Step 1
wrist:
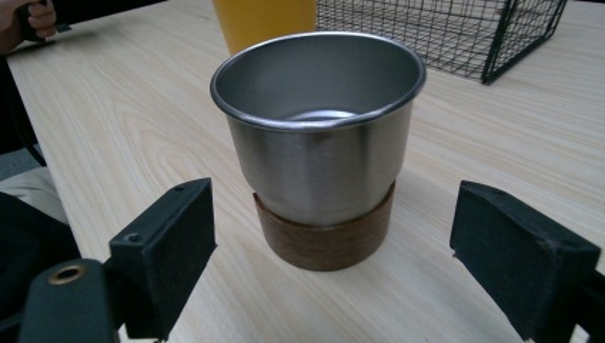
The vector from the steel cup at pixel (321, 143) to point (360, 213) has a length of 0.04 m.
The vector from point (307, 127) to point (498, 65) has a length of 0.27 m.
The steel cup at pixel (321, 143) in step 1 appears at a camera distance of 0.09 m.
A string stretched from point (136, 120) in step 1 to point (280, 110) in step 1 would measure 0.17 m.
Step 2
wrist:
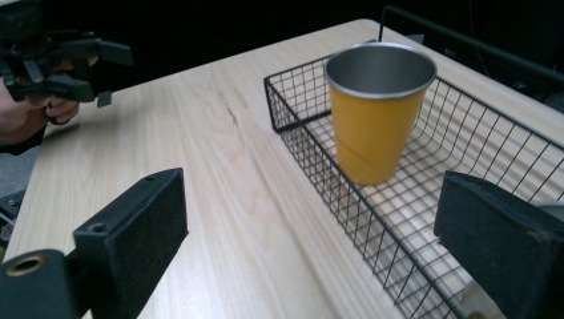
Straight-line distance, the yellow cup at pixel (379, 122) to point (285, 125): 0.17 m.
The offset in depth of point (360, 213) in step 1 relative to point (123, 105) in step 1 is -0.17 m.
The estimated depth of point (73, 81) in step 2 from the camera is 0.31 m.
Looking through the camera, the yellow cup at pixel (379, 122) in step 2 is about 0.22 m away.
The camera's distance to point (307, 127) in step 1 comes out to 0.09 m.
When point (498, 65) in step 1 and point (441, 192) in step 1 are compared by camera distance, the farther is point (498, 65) in step 1.
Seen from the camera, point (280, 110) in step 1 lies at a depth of 0.15 m.
